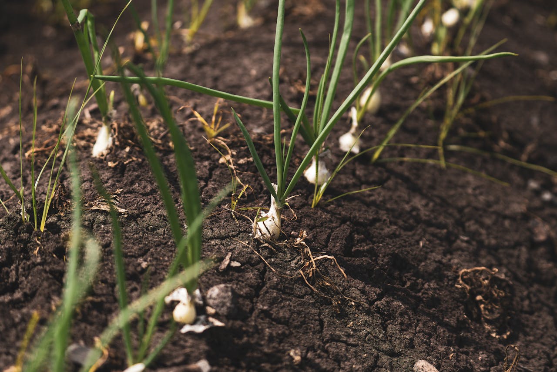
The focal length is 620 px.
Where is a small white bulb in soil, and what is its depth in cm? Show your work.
Location: (269, 222)
Edge pixels: (264, 239), (276, 185)
Span in the image = sqrt((276 - 264)**2 + (239 - 185)**2) = 55 px
Real span ~ 3.5 cm
Distance from the camera = focal length * real span / span in the image = 620 * 3.5 / 55 = 39.5 cm
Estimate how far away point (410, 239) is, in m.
0.445
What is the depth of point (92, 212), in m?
0.394
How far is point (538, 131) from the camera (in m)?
0.592
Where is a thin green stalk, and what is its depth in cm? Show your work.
Location: (182, 171)
Edge pixels: (131, 64), (196, 286)
Span in the image = sqrt((196 - 131)**2 + (286 - 64)**2) = 231 px
Real span ~ 11.6 cm
Distance from the camera = focal length * real span / span in the image = 620 * 11.6 / 231 = 31.1 cm
